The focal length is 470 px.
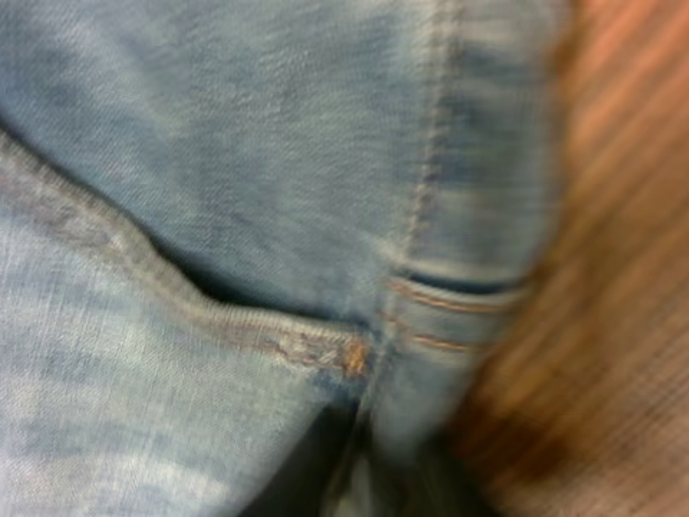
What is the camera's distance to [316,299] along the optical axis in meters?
0.086

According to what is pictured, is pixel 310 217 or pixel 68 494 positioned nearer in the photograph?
pixel 310 217

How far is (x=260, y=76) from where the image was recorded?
0.077m

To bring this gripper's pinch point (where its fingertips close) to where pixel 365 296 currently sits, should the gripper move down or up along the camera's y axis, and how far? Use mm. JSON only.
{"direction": "up", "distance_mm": 28}

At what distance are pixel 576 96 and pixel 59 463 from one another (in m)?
0.136

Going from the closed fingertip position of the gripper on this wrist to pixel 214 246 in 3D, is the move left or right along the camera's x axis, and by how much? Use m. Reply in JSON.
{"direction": "left", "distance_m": 0.029}

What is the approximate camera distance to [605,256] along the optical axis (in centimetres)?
8.8

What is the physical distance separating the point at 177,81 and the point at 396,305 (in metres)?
0.054

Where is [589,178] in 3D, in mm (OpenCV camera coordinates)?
(48, -16, 88)

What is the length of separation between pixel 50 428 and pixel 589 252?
120 mm

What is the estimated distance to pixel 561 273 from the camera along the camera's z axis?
0.091 meters

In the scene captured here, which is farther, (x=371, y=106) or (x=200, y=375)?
(x=200, y=375)

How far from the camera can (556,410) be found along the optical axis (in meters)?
0.094

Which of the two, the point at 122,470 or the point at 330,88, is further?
the point at 122,470

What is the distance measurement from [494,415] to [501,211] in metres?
0.048

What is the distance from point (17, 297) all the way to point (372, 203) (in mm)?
77

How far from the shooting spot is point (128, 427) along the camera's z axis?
0.103 m

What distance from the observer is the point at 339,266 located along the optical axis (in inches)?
3.29

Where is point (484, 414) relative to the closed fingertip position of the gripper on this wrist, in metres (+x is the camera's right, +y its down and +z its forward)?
(0.025, -0.001, 0.004)

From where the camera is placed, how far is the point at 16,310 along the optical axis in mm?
99

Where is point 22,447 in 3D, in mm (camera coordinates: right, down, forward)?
(-72, 42, 108)

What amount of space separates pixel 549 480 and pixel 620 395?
0.024 metres

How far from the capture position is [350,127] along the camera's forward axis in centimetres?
7.6

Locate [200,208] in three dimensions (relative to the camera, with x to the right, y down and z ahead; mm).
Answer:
(-27, -9, 88)

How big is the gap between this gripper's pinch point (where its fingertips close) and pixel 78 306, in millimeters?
64
